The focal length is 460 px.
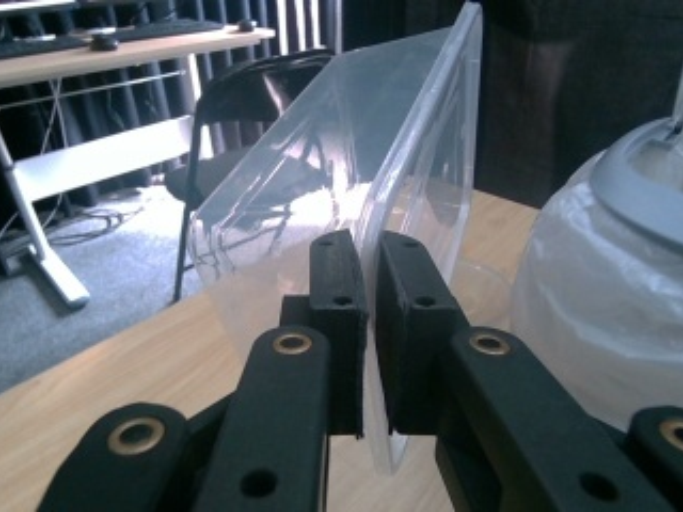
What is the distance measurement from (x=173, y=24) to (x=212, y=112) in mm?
1005

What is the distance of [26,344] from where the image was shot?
136.2 cm

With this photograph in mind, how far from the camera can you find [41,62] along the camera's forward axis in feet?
4.02

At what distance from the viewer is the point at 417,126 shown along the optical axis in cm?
13.5

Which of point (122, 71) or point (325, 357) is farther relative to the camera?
point (122, 71)

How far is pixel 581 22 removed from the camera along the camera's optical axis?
128.3 cm

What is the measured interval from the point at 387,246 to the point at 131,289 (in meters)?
1.67

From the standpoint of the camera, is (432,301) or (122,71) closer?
(432,301)

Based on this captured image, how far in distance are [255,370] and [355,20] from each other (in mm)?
1594

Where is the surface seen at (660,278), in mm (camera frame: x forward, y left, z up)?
(199, -134, -9)

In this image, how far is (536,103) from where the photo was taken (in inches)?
57.16

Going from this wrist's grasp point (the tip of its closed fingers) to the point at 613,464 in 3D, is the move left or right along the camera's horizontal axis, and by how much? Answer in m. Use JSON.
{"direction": "right", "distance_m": 0.025}

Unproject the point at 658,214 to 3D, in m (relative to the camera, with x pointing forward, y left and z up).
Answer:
(0.211, -0.140, 0.018)

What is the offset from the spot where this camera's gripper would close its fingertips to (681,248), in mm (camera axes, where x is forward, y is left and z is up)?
(84, -135, 5)

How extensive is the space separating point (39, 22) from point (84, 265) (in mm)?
871

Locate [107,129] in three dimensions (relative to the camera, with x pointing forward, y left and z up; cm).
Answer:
(188.9, 97.8, 53.2)

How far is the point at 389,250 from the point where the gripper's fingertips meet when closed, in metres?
0.01

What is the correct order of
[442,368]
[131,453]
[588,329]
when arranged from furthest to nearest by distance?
[588,329]
[442,368]
[131,453]

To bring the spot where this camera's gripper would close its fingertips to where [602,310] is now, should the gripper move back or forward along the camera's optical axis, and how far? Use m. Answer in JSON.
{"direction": "forward", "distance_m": 0.105}

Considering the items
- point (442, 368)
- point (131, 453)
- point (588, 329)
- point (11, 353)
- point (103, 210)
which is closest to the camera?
point (131, 453)

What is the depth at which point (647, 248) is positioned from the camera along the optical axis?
20.6 centimetres

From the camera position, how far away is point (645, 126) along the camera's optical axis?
303mm

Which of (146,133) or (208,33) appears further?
(146,133)

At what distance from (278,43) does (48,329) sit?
71.84 inches

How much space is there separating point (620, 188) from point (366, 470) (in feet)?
0.91

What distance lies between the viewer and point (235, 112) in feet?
3.39

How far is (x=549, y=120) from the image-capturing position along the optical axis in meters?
1.44
